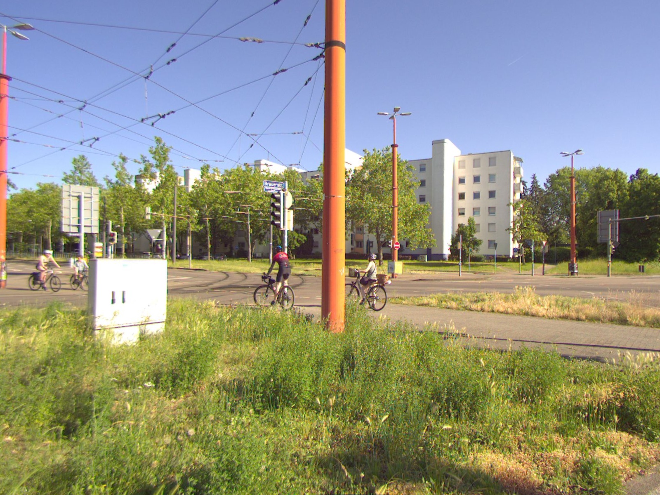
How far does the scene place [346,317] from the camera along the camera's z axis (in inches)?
301

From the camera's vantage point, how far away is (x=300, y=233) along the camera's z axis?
249 ft

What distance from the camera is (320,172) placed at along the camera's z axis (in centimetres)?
771

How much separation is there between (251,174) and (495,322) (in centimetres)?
4970

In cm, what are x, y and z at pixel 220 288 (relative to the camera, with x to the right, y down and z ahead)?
(-516, 186, 1959)

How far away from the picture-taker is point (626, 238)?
182 feet

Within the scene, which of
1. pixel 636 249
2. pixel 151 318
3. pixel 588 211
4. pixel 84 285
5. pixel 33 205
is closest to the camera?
pixel 84 285

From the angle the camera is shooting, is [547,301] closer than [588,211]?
Yes

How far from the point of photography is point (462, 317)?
31.4ft

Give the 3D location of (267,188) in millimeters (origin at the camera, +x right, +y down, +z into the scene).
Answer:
(-1906, -1751, 12791)

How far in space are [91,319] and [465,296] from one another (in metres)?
9.81

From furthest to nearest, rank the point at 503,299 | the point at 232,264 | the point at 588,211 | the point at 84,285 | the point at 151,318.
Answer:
the point at 588,211, the point at 232,264, the point at 503,299, the point at 151,318, the point at 84,285

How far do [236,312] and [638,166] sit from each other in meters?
90.4

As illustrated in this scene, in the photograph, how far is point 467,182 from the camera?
7128cm

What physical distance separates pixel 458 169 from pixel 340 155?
2731 inches

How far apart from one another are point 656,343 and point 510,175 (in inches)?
2818

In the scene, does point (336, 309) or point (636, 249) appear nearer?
point (336, 309)

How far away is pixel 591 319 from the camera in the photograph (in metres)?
9.57

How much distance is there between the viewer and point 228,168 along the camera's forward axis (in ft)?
210

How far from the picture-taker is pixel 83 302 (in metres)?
6.88

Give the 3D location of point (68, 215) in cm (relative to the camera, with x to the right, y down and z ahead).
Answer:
(-1864, -223, 3033)

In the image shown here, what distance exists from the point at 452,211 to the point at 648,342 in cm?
6823
